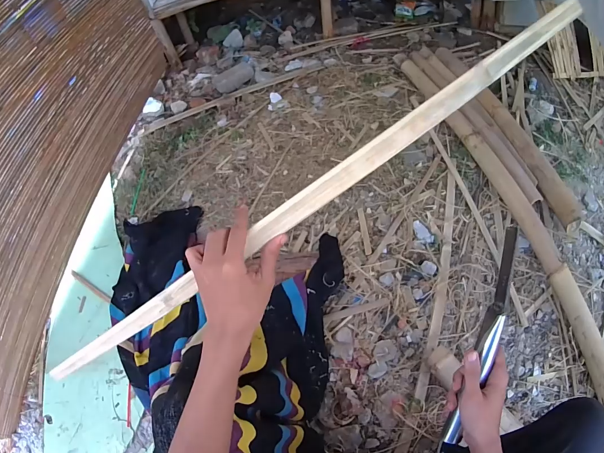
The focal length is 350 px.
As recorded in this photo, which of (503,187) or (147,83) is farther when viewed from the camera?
(147,83)

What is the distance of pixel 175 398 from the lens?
0.392 meters

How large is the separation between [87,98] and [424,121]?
1.320 m

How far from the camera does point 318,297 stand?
0.905 m

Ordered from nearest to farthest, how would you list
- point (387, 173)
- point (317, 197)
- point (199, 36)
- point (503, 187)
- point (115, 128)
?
point (317, 197), point (503, 187), point (387, 173), point (115, 128), point (199, 36)

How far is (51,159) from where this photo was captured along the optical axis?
3.316ft

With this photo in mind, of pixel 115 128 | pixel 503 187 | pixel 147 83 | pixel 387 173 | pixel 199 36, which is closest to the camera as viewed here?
pixel 503 187

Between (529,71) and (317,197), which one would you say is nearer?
(317,197)

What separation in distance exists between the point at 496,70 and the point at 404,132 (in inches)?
5.51

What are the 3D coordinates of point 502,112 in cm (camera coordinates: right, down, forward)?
(80.4, -43.4, 114.9)

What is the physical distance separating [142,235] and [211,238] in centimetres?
86.8

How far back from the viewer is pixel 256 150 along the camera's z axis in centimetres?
137.2

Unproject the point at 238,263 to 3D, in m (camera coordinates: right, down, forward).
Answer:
(-0.063, 0.036, 0.336)

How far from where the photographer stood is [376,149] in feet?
1.139

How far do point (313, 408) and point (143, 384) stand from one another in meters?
0.517

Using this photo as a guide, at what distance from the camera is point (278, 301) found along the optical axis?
92.9 centimetres

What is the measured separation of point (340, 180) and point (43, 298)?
124.8cm

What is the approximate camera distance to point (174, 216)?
1238 millimetres

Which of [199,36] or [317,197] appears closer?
[317,197]

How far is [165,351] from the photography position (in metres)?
0.914

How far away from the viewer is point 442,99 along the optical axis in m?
0.328

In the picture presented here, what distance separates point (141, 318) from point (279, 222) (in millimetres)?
229

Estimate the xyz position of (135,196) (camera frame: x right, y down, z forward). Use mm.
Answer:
(-711, -125, 1361)
